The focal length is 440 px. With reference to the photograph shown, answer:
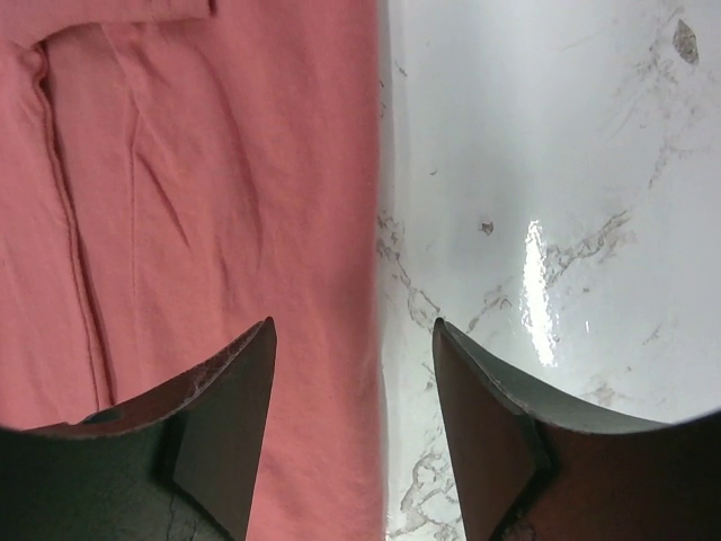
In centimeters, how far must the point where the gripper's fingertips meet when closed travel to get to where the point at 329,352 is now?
3.9

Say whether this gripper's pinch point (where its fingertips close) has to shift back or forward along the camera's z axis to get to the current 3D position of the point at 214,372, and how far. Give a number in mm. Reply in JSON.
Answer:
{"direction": "back", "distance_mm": 50}

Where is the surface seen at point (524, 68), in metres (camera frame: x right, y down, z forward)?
(0.055, -0.068, 0.145)

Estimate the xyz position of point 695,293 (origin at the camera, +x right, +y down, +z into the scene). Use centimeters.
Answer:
(11.5, 0.8, 14.9)

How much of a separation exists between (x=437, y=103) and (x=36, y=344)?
22.5 cm

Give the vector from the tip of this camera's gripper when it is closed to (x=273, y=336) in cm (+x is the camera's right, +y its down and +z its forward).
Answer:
(-2.6, 0.1, -0.3)

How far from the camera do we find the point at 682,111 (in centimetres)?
13.8

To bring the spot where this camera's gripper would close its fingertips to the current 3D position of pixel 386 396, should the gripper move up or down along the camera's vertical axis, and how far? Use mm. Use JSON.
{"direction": "down", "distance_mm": 31}

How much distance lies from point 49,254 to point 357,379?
157 mm

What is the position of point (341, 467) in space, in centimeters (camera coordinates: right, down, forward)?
(-0.7, 8.7, 19.6)

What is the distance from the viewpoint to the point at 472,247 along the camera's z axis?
16.2 centimetres

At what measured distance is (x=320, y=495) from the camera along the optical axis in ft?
0.664

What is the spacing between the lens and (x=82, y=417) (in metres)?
0.225

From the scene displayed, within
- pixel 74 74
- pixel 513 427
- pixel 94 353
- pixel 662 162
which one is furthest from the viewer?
pixel 94 353

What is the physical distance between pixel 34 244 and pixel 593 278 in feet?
0.797

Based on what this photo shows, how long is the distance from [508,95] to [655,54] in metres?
0.044

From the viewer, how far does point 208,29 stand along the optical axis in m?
0.165

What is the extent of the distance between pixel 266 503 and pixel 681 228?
20.7 centimetres

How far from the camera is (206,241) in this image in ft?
0.611

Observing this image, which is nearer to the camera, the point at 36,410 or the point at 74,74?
the point at 74,74

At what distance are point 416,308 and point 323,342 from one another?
42 mm

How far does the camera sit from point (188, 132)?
6.97 inches

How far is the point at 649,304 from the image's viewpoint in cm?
15.3

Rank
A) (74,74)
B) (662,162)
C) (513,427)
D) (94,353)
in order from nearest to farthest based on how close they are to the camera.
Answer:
(513,427), (662,162), (74,74), (94,353)

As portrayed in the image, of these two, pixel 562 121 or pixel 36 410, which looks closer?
pixel 562 121

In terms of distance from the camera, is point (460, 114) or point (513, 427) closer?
point (513, 427)

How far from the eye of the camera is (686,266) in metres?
0.147
